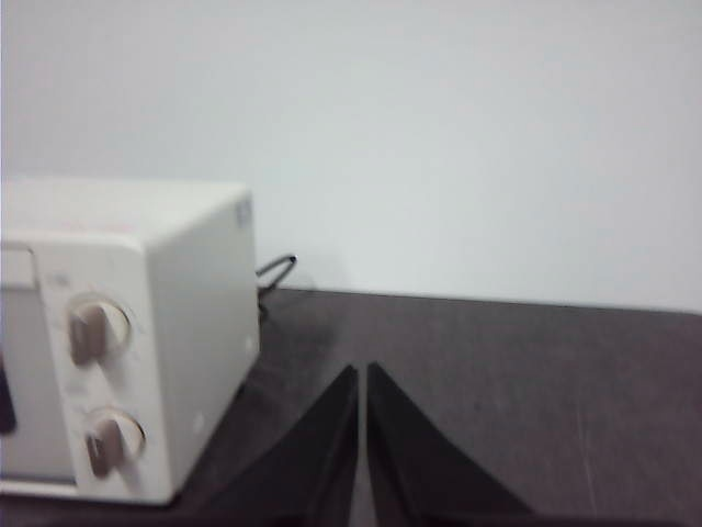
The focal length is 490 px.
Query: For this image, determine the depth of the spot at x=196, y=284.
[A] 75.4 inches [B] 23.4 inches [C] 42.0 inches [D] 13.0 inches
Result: [D] 13.0 inches
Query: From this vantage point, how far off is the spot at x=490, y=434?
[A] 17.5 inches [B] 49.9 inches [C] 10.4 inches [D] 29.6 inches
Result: [A] 17.5 inches
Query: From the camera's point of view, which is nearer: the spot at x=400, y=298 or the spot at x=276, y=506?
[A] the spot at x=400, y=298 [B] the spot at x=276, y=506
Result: [B] the spot at x=276, y=506
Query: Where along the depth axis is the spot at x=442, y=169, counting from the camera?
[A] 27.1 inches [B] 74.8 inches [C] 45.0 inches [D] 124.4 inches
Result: [A] 27.1 inches
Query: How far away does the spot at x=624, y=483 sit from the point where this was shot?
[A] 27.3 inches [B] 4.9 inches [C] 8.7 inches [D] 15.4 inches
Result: [D] 15.4 inches
